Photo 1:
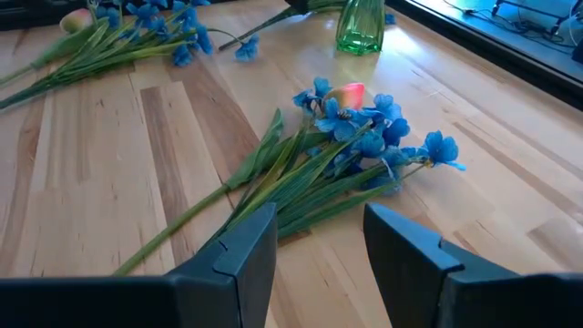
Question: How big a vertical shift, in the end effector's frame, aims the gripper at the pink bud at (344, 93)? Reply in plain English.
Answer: About 2.3 centimeters up.

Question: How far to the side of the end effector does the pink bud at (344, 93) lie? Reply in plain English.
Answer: For the pink bud at (344, 93): 3.1 centimeters to the right.

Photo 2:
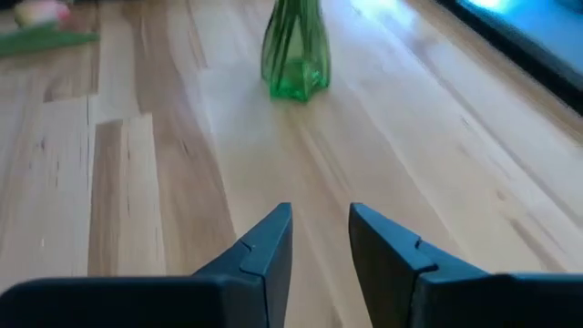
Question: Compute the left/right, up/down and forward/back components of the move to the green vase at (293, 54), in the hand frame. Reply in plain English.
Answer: 1.4 centimeters to the left, 5.4 centimeters up and 16.2 centimeters forward.

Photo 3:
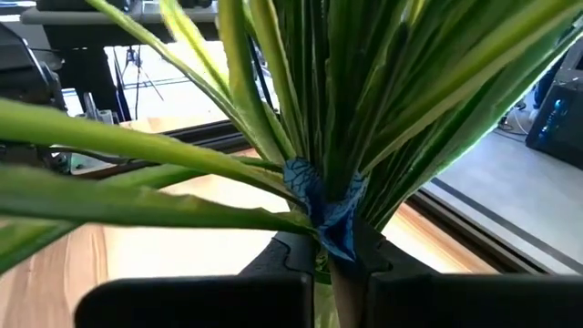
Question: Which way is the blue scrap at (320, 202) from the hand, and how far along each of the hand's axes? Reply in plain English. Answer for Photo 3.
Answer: Move 0.3 centimeters to the left, 1.2 centimeters up and 1.3 centimeters back.

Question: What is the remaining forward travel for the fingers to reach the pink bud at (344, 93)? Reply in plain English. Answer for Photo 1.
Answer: 17.0 centimeters in the pointing direction.

